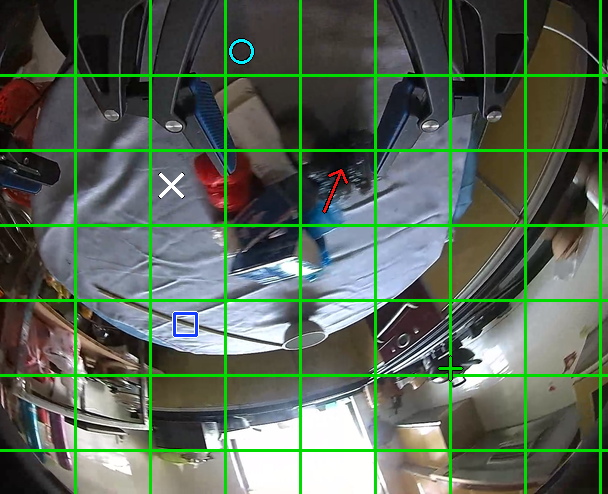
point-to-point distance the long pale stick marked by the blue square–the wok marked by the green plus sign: 115.6 centimeters
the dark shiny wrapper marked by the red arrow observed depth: 22.9 centimeters
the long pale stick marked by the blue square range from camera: 45.0 centimeters
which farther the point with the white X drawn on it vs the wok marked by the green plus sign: the wok marked by the green plus sign
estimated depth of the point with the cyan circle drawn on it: 16.0 centimeters
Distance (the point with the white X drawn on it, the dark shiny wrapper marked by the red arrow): 19.2 centimeters
